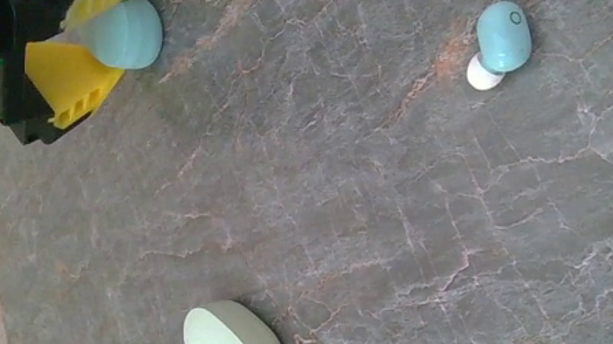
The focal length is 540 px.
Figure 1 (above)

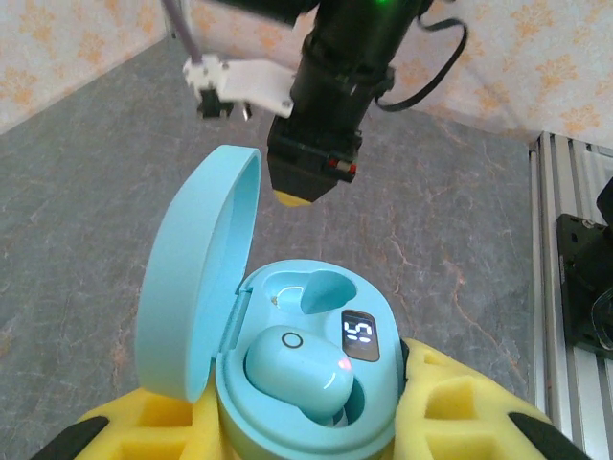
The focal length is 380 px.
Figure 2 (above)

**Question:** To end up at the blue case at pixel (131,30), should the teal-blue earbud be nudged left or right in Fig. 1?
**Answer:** Left.

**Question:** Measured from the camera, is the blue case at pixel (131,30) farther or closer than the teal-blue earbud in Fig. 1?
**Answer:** Farther.

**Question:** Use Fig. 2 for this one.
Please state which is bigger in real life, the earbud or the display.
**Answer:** The earbud.

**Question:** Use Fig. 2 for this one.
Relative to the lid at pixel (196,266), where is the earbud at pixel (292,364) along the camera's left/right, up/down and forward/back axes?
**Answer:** 13 mm right, 19 mm down, 16 mm forward.

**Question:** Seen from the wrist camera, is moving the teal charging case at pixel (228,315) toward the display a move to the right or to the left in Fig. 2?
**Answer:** Right.

